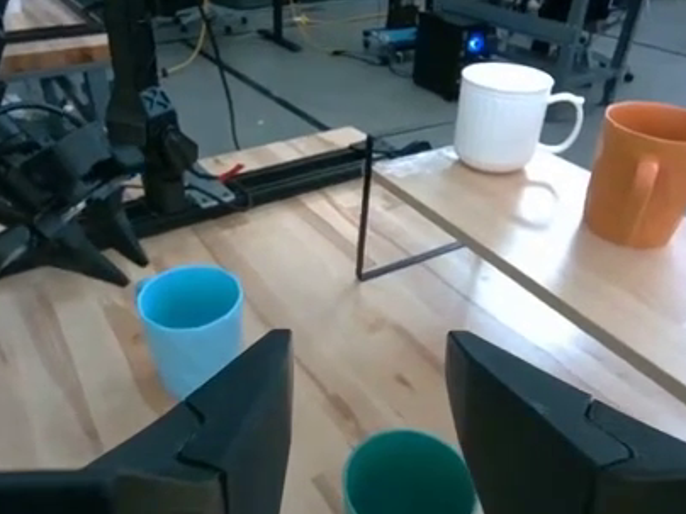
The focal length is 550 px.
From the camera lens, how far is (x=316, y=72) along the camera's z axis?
13.237 ft

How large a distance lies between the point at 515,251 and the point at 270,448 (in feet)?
1.300

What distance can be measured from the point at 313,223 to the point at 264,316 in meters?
0.199

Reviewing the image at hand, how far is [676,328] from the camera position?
37.5 centimetres

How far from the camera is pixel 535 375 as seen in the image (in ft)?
0.280

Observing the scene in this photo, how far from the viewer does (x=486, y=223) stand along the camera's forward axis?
18.81 inches

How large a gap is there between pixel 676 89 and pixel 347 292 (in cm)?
403.1

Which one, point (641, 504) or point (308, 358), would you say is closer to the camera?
point (641, 504)

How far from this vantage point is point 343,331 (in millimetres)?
571

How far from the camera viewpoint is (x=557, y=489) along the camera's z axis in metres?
0.069

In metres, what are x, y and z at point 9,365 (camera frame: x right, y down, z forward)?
(-0.317, 0.103, 0.511)

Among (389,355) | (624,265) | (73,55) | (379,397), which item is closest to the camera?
(624,265)

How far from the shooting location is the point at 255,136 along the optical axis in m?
3.115

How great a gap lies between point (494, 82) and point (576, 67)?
3.400m

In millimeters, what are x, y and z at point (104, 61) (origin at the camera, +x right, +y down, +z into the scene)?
(-646, -528, 1472)

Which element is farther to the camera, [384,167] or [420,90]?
[420,90]

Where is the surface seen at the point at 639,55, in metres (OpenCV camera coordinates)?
(2.376, -1.620, 4.439)

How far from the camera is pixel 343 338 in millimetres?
562

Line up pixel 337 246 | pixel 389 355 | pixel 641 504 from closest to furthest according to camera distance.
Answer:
pixel 641 504, pixel 389 355, pixel 337 246

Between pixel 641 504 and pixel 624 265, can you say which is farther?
pixel 624 265

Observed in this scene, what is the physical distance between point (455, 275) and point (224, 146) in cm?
254.0

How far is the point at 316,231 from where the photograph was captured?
0.728m
